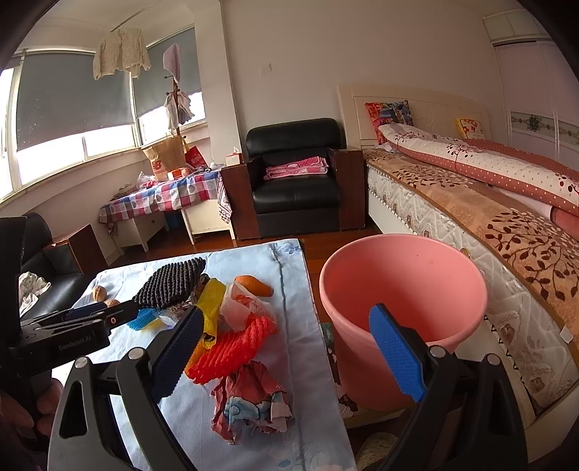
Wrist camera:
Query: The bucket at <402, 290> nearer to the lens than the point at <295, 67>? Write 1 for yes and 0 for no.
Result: 1
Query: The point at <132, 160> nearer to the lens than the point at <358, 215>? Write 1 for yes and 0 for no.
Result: 0
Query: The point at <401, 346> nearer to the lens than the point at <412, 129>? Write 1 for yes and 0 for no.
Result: 1
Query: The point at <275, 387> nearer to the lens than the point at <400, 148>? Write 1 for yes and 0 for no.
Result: 1
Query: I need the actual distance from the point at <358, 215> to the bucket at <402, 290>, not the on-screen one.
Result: 1.15m
